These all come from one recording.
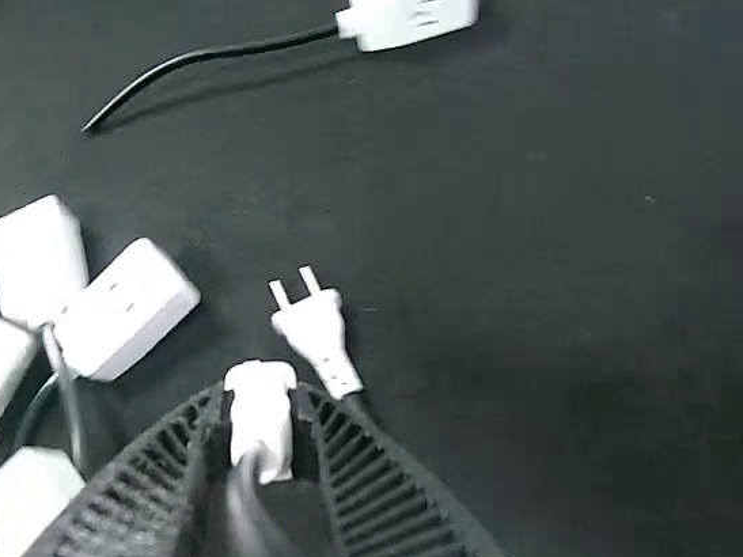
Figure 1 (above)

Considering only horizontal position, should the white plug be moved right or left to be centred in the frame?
right
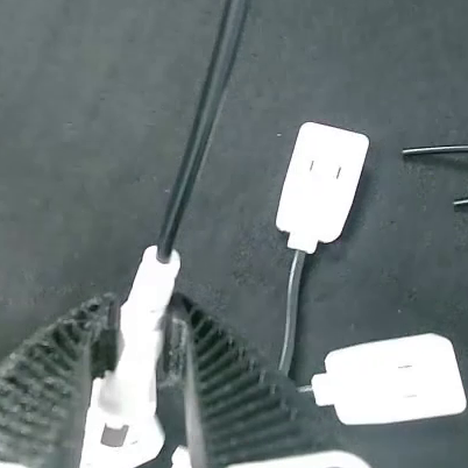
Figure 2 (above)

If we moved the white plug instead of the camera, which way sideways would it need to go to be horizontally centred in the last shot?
left
